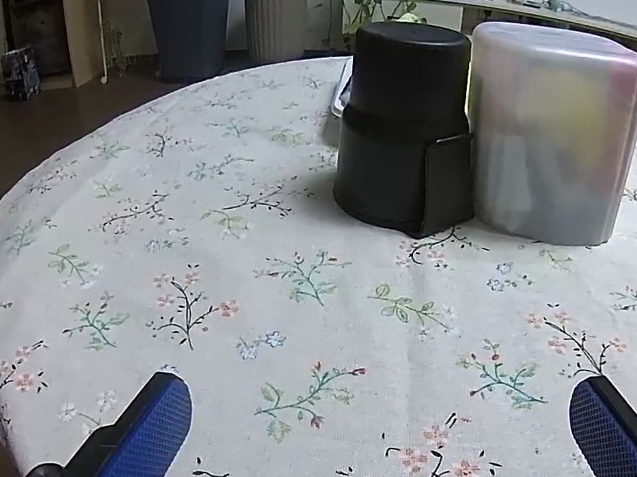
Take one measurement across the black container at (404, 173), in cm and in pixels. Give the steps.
Real span: about 7.8 cm
Edges: (342, 122), (471, 136)
Span in pixels = sqrt((471 - 342)^2 + (136 - 122)^2) = 130 px
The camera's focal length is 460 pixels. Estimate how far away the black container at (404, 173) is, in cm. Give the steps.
Depth = focal length * real span / span in pixels = 460 * 7.8 / 130 = 27.6 cm
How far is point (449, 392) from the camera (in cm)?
18.8
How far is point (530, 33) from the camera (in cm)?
24.9
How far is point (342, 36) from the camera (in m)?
1.872
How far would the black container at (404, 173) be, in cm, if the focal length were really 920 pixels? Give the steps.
Depth = focal length * real span / span in pixels = 920 * 7.8 / 130 = 55.2 cm
